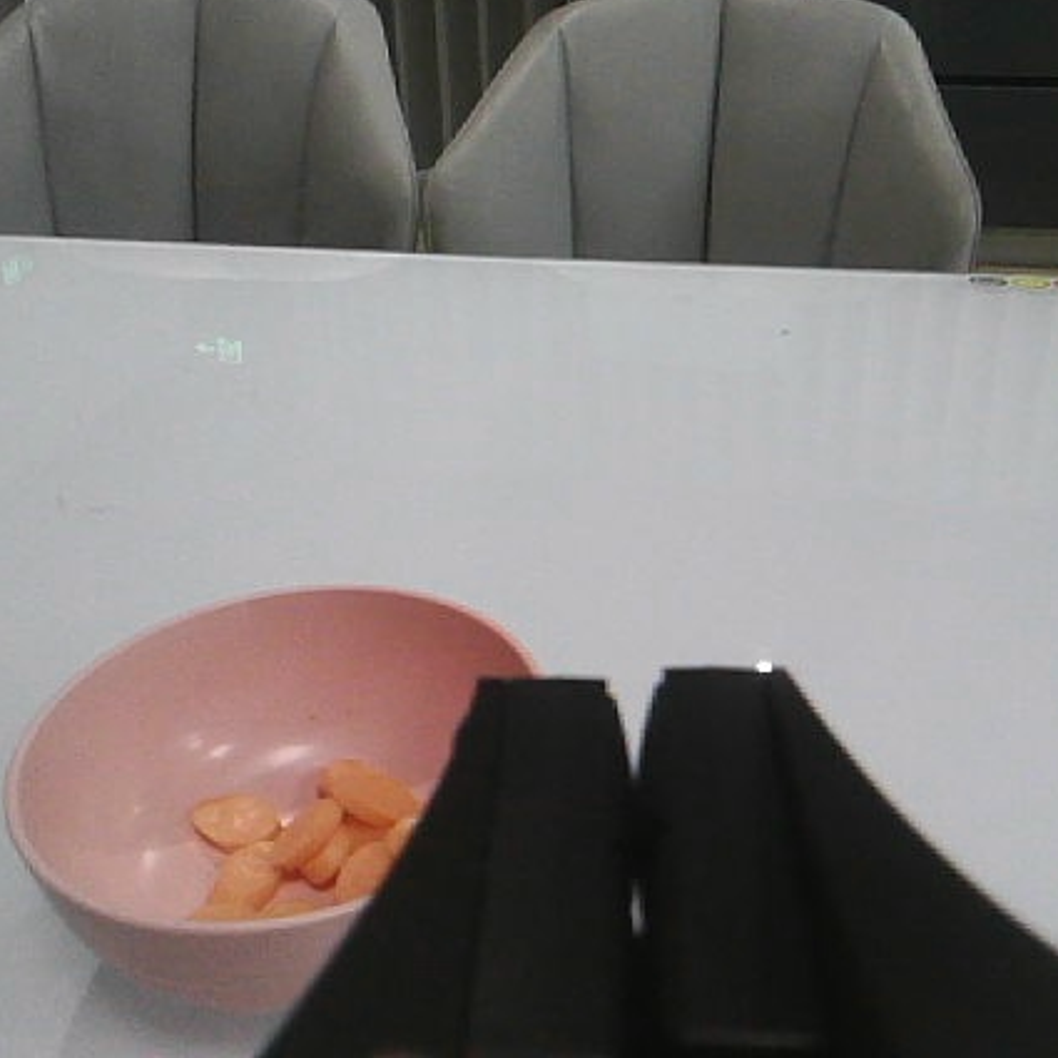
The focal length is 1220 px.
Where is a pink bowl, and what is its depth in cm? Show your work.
Pixel: (255, 690)
Edge pixels: (99, 954), (361, 587)
Size in pixels = sqrt((361 - 99)^2 + (954 - 587)^2) = 451 px
Physical size: about 12.7 cm
Depth = focal length * physical size / size in pixels = 1220 * 12.7 / 451 = 34.4 cm
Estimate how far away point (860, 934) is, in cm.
7.5
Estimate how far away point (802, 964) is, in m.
0.080
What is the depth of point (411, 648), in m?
0.379
